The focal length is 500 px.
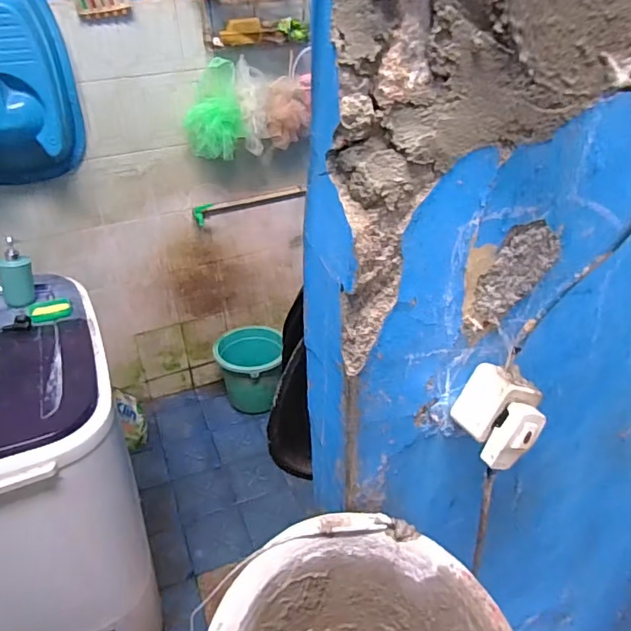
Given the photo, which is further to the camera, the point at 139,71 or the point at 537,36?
the point at 139,71

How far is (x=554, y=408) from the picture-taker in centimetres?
61.0

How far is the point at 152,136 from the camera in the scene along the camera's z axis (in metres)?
1.799

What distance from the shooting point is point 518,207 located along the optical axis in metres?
0.420

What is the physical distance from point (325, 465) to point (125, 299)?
1701 mm

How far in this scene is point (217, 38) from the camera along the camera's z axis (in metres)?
1.696

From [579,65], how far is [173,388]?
2.278m

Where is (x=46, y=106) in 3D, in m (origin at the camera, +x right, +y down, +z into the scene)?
(-0.829, -0.641, 1.461)

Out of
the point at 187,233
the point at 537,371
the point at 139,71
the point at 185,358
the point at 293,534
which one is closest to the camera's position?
the point at 293,534

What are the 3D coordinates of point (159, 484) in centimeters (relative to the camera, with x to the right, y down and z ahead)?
(-62.2, 66.5, 196.4)

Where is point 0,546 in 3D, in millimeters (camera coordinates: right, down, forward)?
(-646, 470, 1000)

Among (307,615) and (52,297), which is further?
(52,297)

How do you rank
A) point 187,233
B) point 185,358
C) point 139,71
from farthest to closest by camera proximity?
point 185,358 > point 187,233 > point 139,71

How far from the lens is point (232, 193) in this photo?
2019 millimetres

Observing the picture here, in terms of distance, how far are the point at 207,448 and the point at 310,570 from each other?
5.461 ft

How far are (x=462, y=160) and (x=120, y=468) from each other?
1.040 metres

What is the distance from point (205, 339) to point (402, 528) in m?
1.930

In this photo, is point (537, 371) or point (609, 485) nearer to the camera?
point (537, 371)

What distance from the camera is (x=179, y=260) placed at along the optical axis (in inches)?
81.47

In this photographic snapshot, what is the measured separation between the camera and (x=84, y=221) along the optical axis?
1.825 metres

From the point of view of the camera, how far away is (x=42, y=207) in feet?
5.648

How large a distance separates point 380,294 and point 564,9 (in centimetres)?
21.9

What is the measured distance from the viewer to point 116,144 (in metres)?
1.747
